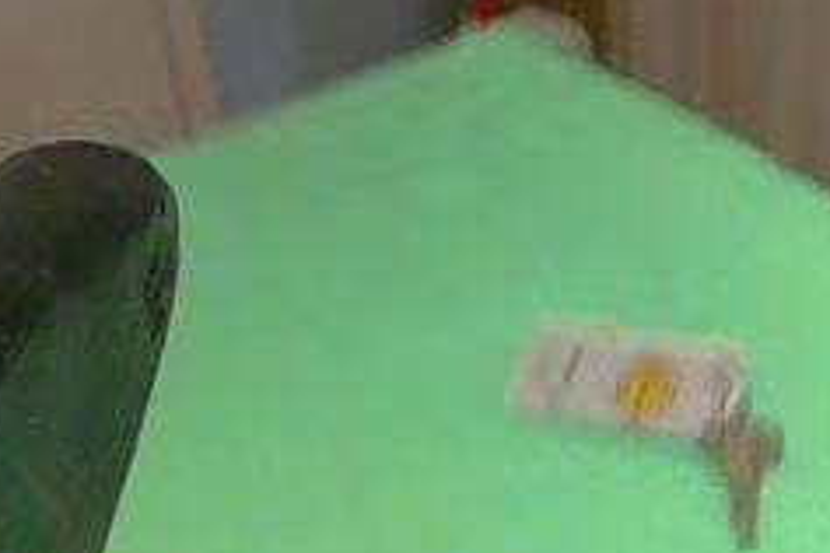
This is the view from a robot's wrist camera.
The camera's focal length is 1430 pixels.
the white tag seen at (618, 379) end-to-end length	8.2 centimetres
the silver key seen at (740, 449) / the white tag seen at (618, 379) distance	5.4 centimetres
